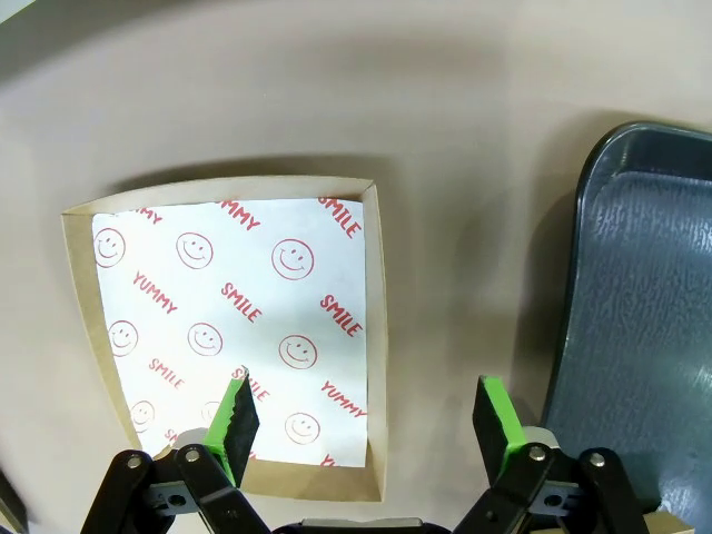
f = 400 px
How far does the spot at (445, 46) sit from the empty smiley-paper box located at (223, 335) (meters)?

0.153m

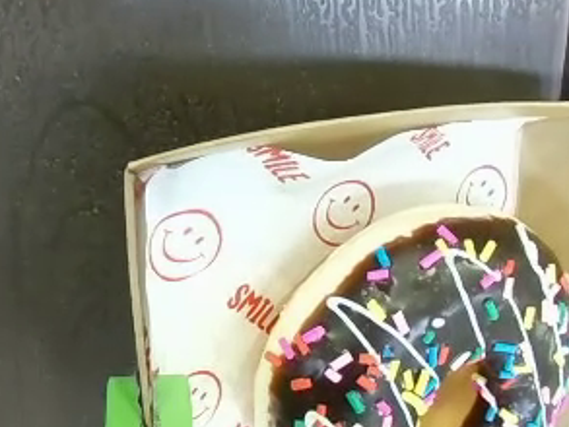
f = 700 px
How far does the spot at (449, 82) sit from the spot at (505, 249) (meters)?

0.047m

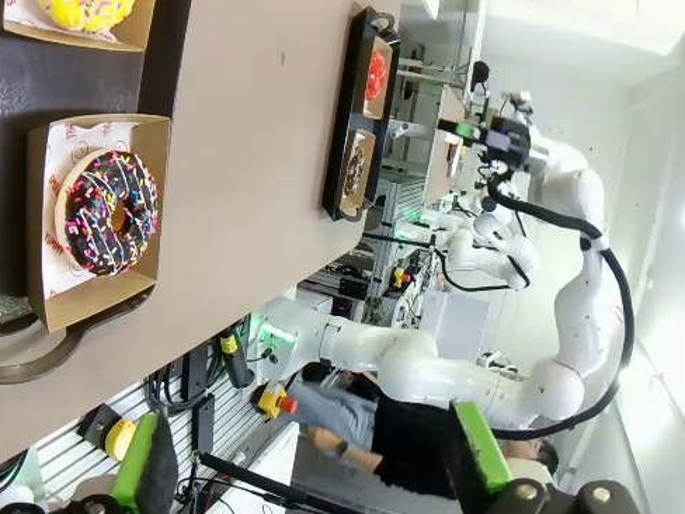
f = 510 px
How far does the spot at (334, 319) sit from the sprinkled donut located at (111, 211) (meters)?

0.843m

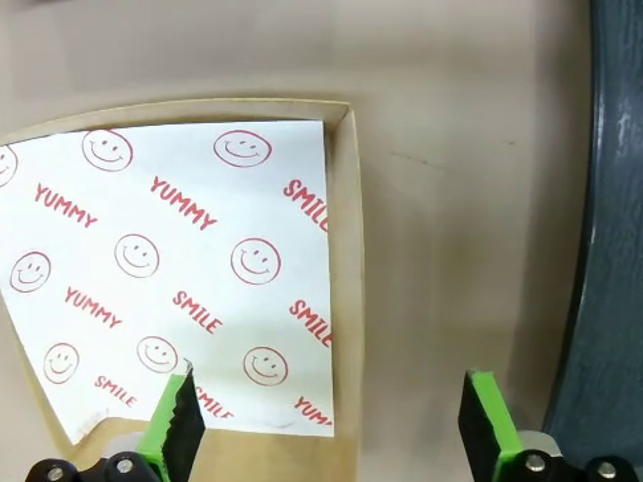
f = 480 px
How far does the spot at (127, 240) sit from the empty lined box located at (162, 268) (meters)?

0.017m

